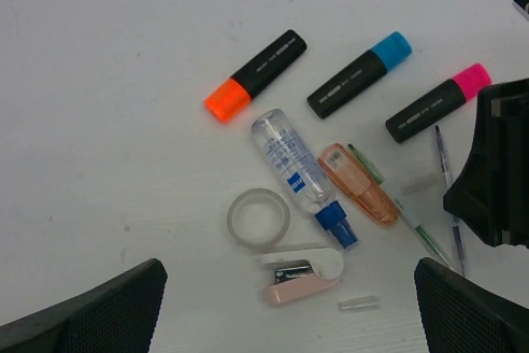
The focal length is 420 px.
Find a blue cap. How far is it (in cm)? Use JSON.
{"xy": [392, 48], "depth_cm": 37.3}
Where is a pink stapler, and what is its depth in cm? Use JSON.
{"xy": [304, 271], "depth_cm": 33.1}
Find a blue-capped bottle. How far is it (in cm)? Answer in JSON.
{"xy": [290, 156], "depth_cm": 33.6}
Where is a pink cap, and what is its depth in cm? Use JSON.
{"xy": [474, 78], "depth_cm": 37.6}
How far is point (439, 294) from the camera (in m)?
0.124
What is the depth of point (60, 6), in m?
0.365
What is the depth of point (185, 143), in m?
0.358
